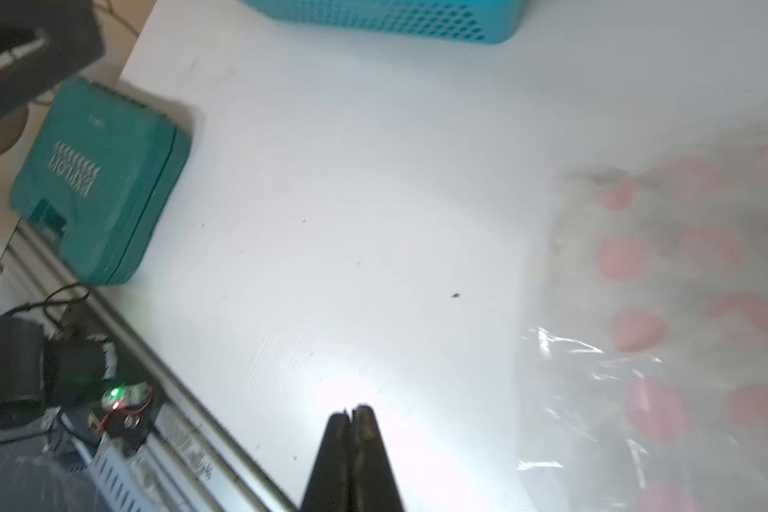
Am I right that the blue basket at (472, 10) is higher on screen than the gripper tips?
yes
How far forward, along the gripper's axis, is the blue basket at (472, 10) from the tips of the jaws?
25.4 centimeters
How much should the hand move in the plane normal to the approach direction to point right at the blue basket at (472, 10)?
9.0 centimeters to the right / 7.6 centimeters up
